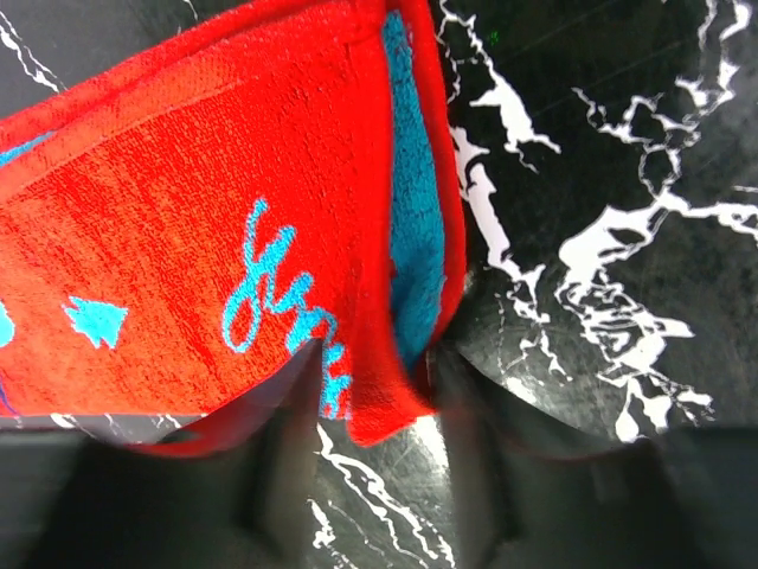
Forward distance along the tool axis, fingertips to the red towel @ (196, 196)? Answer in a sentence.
The remaining forward travel before the fingers are even with the red towel @ (196, 196) is 1.2 in.
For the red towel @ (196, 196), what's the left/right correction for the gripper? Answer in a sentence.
The side-to-side move that centers the gripper on the red towel @ (196, 196) is 2.1 in left.
